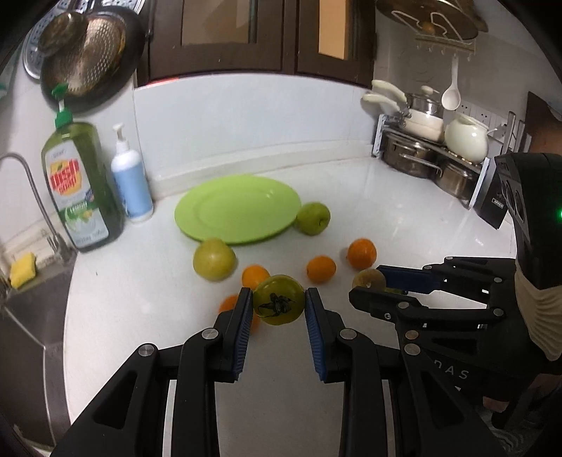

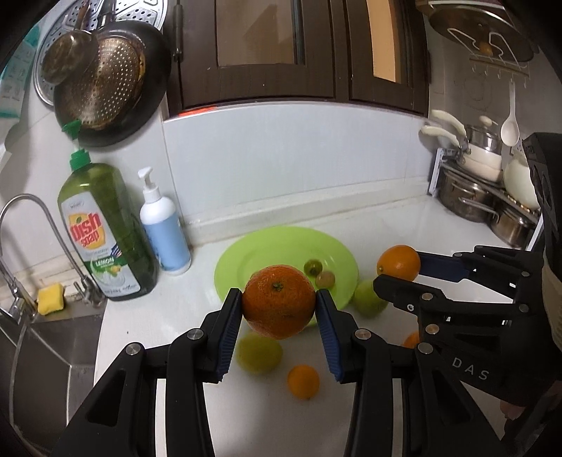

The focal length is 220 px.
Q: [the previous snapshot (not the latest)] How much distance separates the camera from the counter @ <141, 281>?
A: Roughly 24.5 cm
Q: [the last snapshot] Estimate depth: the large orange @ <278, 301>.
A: Roughly 9.9 cm
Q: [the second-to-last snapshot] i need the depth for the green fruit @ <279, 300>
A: Roughly 10.7 cm
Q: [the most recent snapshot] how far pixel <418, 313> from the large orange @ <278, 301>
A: Roughly 8.2 cm
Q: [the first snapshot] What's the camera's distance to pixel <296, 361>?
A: Roughly 18.1 cm
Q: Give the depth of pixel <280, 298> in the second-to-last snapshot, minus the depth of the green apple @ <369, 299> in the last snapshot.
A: -13.8 cm
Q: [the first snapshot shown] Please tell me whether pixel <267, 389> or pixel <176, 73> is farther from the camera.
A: Pixel <176, 73>
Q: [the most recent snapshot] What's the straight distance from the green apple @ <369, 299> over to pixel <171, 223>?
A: Roughly 29.7 cm
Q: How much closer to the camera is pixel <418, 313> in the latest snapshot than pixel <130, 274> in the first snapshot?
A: 15.4 cm
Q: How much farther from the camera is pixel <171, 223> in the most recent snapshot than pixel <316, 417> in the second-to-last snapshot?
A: 16.1 cm
